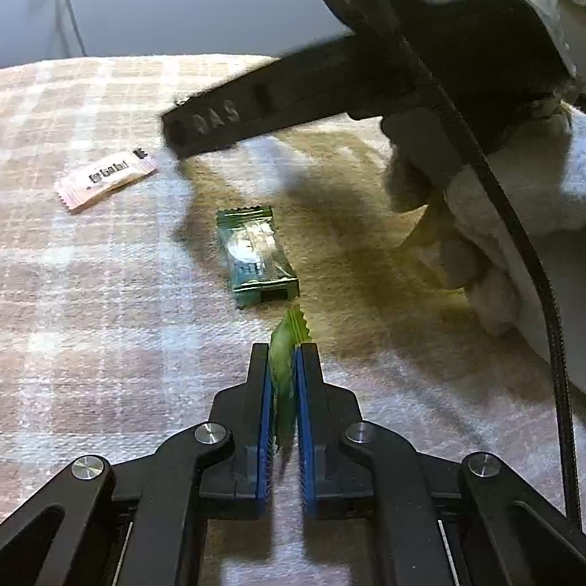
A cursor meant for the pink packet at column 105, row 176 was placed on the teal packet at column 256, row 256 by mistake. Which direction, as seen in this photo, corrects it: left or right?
Left.

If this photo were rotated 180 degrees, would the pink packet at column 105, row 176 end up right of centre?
Yes.

